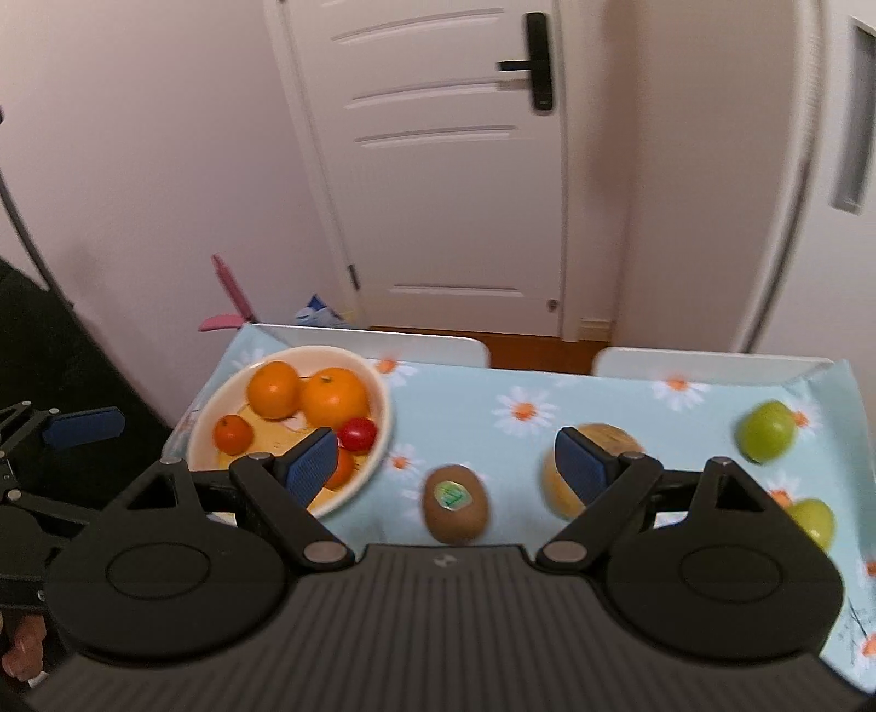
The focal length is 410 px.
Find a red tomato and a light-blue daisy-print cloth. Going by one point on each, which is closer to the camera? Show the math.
Red tomato: at (357, 434), depth ≈ 31.9 cm
Light-blue daisy-print cloth: at (494, 421), depth ≈ 35.8 cm
Depths: 31.9 < 35.8
Closer to the camera: red tomato
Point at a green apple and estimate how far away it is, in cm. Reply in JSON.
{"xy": [765, 436], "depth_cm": 25.5}
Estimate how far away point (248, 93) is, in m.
0.922
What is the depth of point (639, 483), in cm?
7.6
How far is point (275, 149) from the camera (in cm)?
109.3
